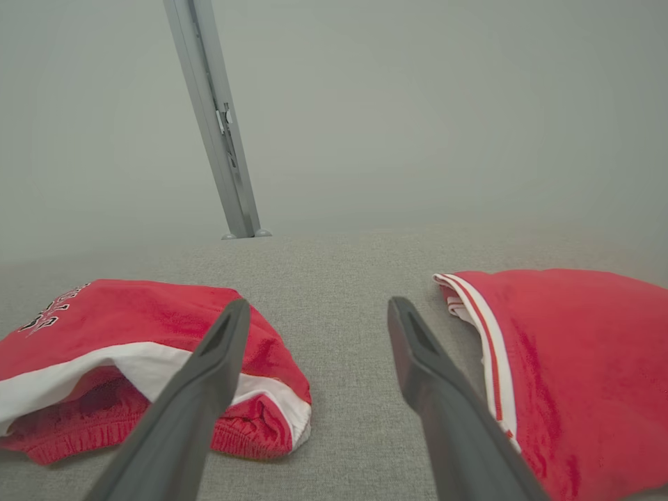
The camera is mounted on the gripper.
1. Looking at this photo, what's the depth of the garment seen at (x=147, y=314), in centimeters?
22 centimeters
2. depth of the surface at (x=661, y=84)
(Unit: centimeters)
60 centimeters
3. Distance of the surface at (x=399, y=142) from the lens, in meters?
0.67 meters
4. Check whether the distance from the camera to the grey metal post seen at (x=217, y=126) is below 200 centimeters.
Yes
